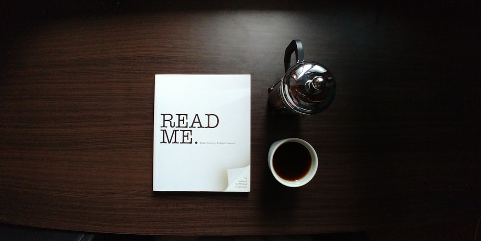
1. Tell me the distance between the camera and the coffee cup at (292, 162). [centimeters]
About 49.9cm.
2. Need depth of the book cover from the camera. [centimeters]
The book cover sits about 53.0cm away.
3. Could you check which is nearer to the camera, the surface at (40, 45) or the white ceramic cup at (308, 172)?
The white ceramic cup at (308, 172) is closer.
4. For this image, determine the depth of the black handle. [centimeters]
47.4cm.
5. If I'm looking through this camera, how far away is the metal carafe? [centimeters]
Roughly 41.5cm.
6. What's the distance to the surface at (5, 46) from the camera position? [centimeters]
The depth is 55.2cm.
